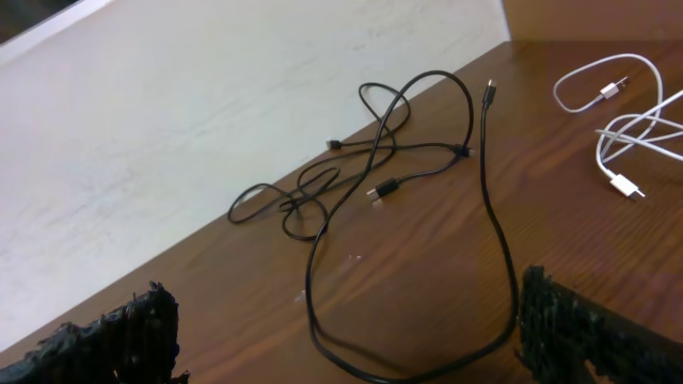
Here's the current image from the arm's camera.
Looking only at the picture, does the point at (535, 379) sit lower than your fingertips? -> yes
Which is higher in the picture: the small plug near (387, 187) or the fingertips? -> the small plug near (387, 187)
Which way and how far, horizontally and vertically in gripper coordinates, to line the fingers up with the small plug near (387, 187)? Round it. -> right 6 cm, then down 11 cm
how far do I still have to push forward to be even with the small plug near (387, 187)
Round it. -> about 33 cm
